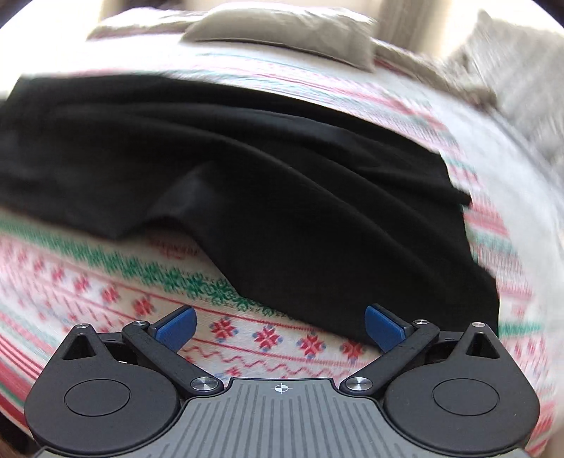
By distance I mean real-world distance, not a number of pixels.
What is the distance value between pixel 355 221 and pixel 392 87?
0.654 m

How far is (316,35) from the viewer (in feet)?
2.112

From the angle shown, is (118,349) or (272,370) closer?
(118,349)

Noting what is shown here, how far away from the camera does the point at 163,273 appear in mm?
179

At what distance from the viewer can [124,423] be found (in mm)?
38

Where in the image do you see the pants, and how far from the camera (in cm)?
(282, 211), 21.4 cm

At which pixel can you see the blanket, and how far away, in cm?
[105,292], 16.2 cm

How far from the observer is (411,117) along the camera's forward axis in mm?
471

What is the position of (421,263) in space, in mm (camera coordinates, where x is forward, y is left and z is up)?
(211, -123, -16)

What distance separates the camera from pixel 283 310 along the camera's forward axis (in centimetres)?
17.6

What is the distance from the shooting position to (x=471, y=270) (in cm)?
21.5

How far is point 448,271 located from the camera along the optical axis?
0.215 metres

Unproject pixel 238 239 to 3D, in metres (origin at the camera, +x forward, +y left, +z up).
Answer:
(0.195, 0.033, 0.005)

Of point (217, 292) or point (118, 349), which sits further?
point (217, 292)

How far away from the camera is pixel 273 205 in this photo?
0.214 meters

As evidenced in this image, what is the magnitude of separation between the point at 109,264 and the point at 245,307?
11.5 cm

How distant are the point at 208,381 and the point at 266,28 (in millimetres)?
955

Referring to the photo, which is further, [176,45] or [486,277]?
[176,45]

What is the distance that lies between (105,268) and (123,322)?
0.050 metres
